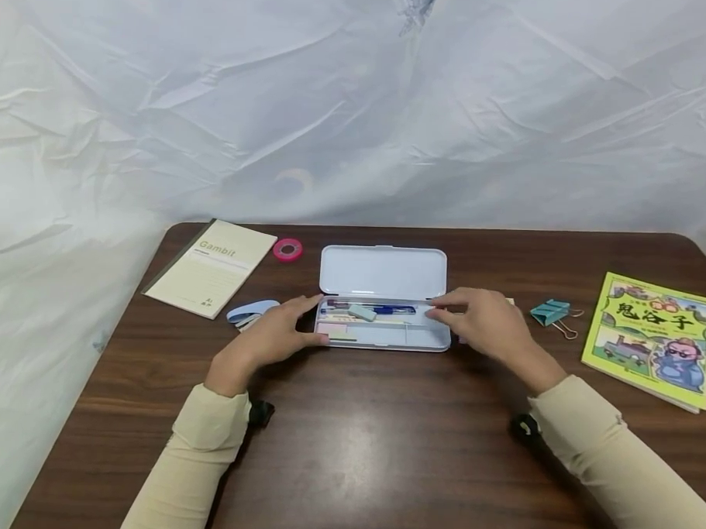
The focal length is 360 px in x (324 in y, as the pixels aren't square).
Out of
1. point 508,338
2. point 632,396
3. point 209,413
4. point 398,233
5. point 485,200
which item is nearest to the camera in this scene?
point 209,413

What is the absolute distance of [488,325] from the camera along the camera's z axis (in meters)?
0.432

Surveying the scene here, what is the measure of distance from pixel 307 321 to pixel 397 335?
0.139 meters

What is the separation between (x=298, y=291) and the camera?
61.1cm

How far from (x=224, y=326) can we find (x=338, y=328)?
17.8cm

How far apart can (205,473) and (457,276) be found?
0.462 m

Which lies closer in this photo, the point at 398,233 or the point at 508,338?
the point at 508,338

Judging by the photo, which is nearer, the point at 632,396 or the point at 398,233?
the point at 632,396

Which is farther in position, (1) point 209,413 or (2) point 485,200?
(2) point 485,200

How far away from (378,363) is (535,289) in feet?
0.946

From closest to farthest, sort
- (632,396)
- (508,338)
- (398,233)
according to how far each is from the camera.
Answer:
(508,338)
(632,396)
(398,233)

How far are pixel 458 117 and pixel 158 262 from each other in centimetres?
55.7

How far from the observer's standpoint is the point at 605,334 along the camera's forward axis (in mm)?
545

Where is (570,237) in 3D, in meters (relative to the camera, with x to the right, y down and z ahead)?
(0.427, -0.058, 0.716)

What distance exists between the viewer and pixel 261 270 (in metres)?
0.628

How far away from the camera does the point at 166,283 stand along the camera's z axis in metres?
0.598

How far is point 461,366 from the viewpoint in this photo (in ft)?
1.690

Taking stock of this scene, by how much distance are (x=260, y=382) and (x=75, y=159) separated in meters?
0.413

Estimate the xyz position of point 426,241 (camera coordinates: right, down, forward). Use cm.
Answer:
(14.2, -5.1, 70.0)

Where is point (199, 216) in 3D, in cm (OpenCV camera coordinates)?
(-29.9, -10.3, 69.3)

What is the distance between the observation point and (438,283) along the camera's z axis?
1.900 ft

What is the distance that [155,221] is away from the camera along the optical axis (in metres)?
0.645

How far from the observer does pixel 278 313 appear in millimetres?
473
